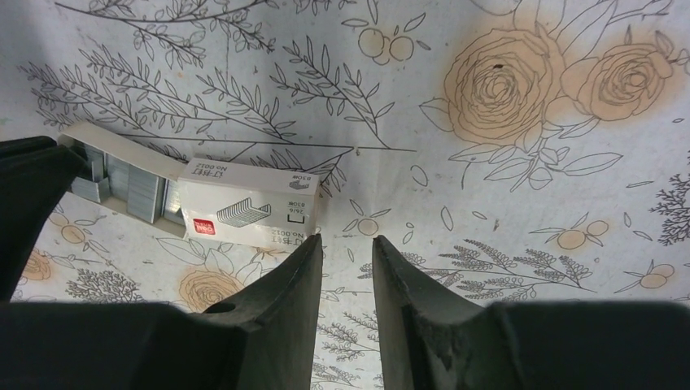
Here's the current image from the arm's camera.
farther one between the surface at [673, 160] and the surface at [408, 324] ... The surface at [673, 160]
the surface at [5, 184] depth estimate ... 11.6 cm
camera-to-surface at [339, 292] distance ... 18.3 cm
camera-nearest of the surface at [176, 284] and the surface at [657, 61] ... The surface at [657, 61]
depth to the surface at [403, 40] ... 11.9 cm
